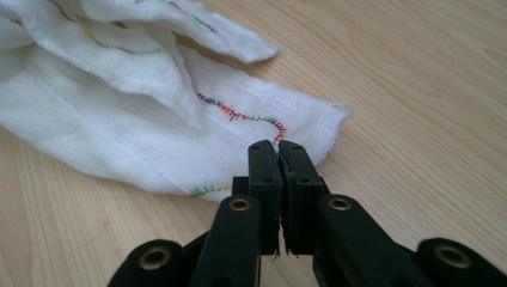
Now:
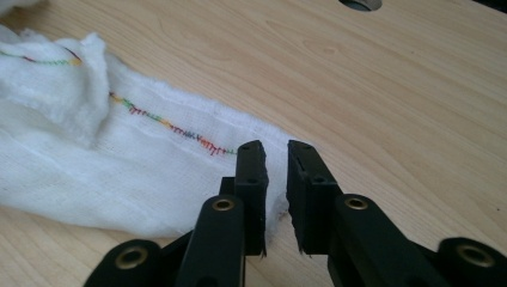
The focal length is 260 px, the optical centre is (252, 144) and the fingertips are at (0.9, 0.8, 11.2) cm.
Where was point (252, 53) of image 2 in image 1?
[471, 92]
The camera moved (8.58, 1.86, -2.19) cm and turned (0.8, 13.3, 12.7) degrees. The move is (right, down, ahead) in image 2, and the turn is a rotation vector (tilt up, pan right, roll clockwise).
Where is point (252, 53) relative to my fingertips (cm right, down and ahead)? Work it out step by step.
Match in image 1: (471, 92)
Lens distortion: small
Corrected for the turn = (471, 92) rotated by (-0.8, -13.3, -12.7) degrees = (370, 69)
Disparity in x = 370 - 252 = 118 px
Pixels from centre = 370 - 252 = 118 px
Depth = (focal length * move right - pixels from centre * move ahead) / disparity = (260 * 8.58 - 118 * (-2.19)) / 118 = (2230.8 - (-258.42)) / 118 = 2489.22 / 118 = 21.1 cm
Right of the camera = (x - centre x) * depth / focal length = (252 - 252) * 21.1 / 260 = 0.0 cm
Down from the camera = (y - centre y) * depth / focal length = (53 - 144) * 21.1 / 260 = -7.4 cm
Offset = (right, down, depth) - fingertips = (0.0, -7.4, 21.1) - (0.9, 0.8, 11.2) = (-0.9, -8.2, 9.9) cm
Between the fingers? no
